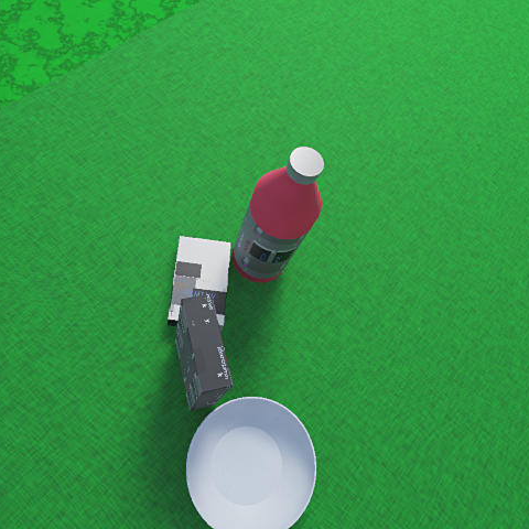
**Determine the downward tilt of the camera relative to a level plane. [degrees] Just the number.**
64

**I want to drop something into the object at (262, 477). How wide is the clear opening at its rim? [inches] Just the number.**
4.9

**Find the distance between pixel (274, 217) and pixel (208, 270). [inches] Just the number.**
5.3

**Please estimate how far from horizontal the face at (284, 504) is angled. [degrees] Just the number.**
42

